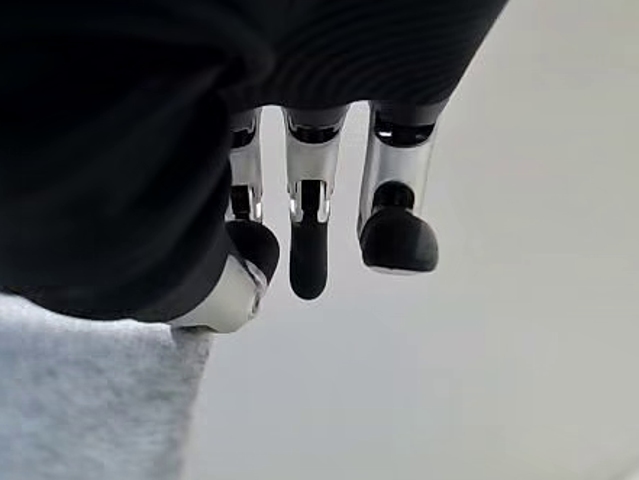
Using depth, how far is the spot at pixel (122,253) from the spot at pixel (184,331)?
1. 5.4 cm 2. 31.2 cm 3. 9.7 cm 4. 17.4 cm
1.
Guess how far the spot at pixel (373,229) is from the lens.
1. 13.6 cm 2. 6.7 cm
1.
Need the closer of the spot at pixel (403,460) and the spot at pixel (220,148) to the camera.
1. the spot at pixel (403,460) 2. the spot at pixel (220,148)
2.
Which of the spot at pixel (519,335) and the spot at pixel (184,331) is the camera farther from?
1. the spot at pixel (519,335) 2. the spot at pixel (184,331)
1.
I want the one farther from the camera, the spot at pixel (546,463) or the spot at pixel (122,253).
1. the spot at pixel (122,253) 2. the spot at pixel (546,463)
2.
How far would I have to move to get from the spot at pixel (373,229) to the spot at pixel (519,335) in a straight line?
1. 124.8 cm 2. 67.7 cm 3. 229.9 cm 4. 36.7 cm
4.
